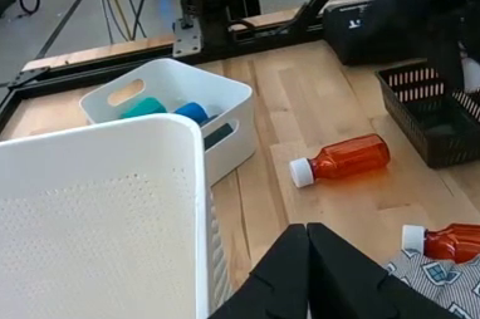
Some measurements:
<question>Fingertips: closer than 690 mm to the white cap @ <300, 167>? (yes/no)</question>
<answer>yes</answer>
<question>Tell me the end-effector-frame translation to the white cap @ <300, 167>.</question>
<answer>right 22 mm, then down 93 mm, then forward 311 mm</answer>
